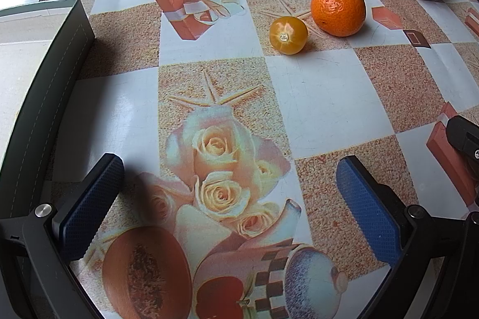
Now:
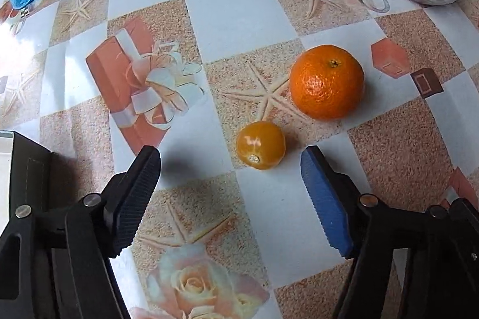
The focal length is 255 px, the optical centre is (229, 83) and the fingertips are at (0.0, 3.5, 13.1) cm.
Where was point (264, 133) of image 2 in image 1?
[293, 22]
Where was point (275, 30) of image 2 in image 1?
out of view
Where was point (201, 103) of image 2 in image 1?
[241, 14]
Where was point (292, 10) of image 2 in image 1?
out of view
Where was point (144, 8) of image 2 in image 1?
out of view
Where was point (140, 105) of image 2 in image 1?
[190, 10]
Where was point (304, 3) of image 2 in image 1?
out of view
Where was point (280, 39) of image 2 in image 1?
out of view
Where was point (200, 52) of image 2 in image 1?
out of view
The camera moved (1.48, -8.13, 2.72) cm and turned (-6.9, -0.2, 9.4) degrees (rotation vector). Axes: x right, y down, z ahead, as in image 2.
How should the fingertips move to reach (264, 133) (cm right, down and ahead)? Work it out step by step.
Match in image 1: (293, 22)
Lens distortion: small
With the camera's turn undone = (293, 22) rotated by (6.9, 0.2, -9.4) degrees = (283, -22)
Shift in y = -22 − 133 = -155 px
Pixels from centre = -22 − 83 = -105 px
Depth = (focal length × move down − pixels from centre × move ahead) / shift = (255 × (-8.13) − (-105) × 2.72) / (-155) = (-2073.15 − (-285.6)) / (-155) = -1787.55 / (-155) = 11.5 cm
Right of the camera = (x − centre x) × depth / focal length = (264 − 229) × 11.5 / 255 = 1.6 cm
Down from the camera = (y − centre y) × depth / focal length = (133 − 83) × 11.5 / 255 = 2.3 cm
From the fingertips = (right, down, depth) − fingertips = (1.6, 2.3, 11.5) − (0.0, 3.5, 13.1) = (1.6, -1.2, -1.6) cm
Would the fingertips close on that exact spot? maybe
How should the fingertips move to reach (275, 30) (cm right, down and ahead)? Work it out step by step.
Match in image 1: out of view, so can't triangulate
Depth by eye ≈ 16.0 cm
Right of the camera = (x − centre x) × depth / focal length = (275 − 229) × 16.0 / 255 = 2.9 cm
Down from the camera = (y − centre y) × depth / focal length = (30 − 83) × 16.0 / 255 = -3.3 cm
From the fingertips = (right, down, depth) − fingertips = (2.9, -3.3, 16.0) − (0.0, 3.5, 13.1) = (2.9, -6.8, 2.9) cm
Would the fingertips close on that exact spot? no
